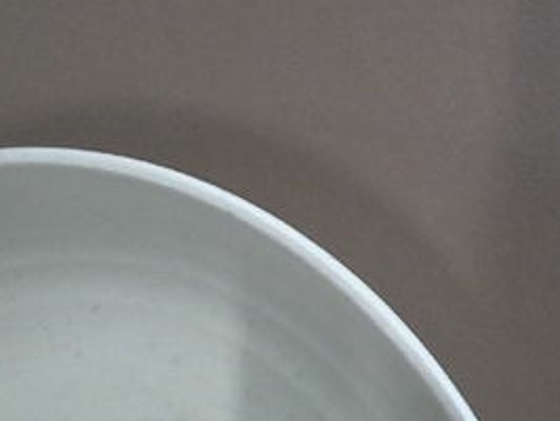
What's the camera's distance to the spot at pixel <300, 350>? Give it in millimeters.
184
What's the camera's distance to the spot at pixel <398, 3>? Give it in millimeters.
189
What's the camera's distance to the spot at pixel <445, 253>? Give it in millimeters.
182
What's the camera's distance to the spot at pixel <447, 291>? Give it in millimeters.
181
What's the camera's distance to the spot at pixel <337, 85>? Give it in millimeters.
193
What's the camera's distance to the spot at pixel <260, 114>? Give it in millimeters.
198
